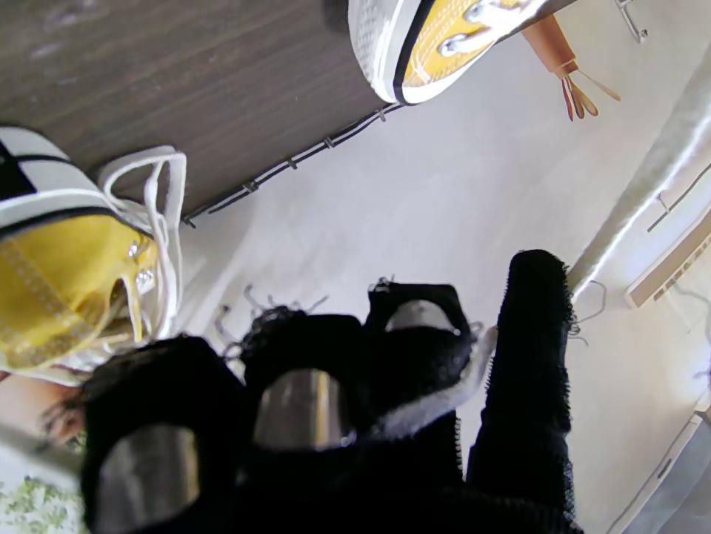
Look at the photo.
The distance between the lens and point [354, 182] is 448 millimetres.
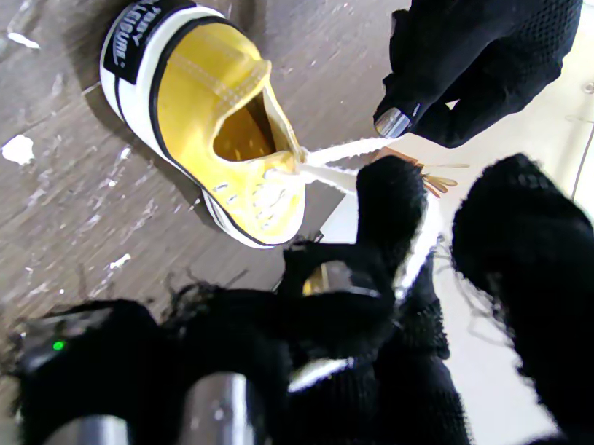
The distance between the lens and point [336, 329] is 72 millimetres.
